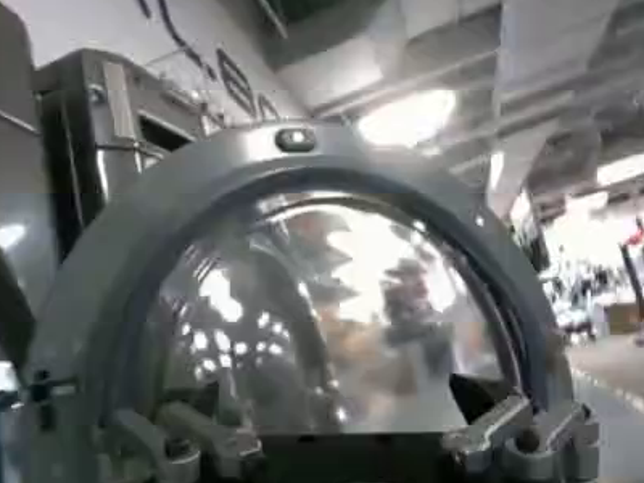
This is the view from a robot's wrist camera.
Relative to the camera, is the surface at column 15, row 297 farther off than the surface at column 7, row 44?
[A] No
[B] Yes
[A] No

Which would the camera see as farther away: the surface at column 145, row 153 or the surface at column 10, row 126?
[A] the surface at column 10, row 126
[B] the surface at column 145, row 153
[B] the surface at column 145, row 153

What is the distance between the camera and the surface at column 78, row 66?
[A] 25.2 inches
[B] 41.5 inches
[C] 68.4 inches
[A] 25.2 inches

What's the distance to the surface at column 107, row 184 from the camera position?
[A] 23.7 inches
[B] 12.2 inches
[A] 23.7 inches

Q: distance between the surface at column 7, row 44 and the surface at column 78, row 66?
[A] 4.8 inches
[B] 7.2 inches
[A] 4.8 inches

